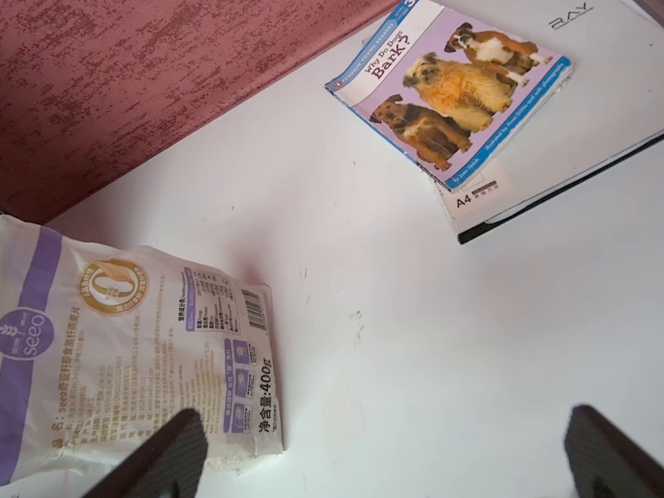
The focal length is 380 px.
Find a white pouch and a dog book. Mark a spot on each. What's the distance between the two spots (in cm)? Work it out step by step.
White pouch: pixel (105, 338), depth ≈ 25.6 cm
Dog book: pixel (444, 82), depth ≈ 39.0 cm
Offset in the image plane ≈ 32.4 cm
Depth offset = 39.0 − 25.6 = 13.4 cm
Total distance = √(offset in the image plane² + depth offset²) = √(32.4² + 13.4²) = 35.1 cm
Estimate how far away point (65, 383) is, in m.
0.226
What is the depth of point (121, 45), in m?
0.529
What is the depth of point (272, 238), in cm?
43.6
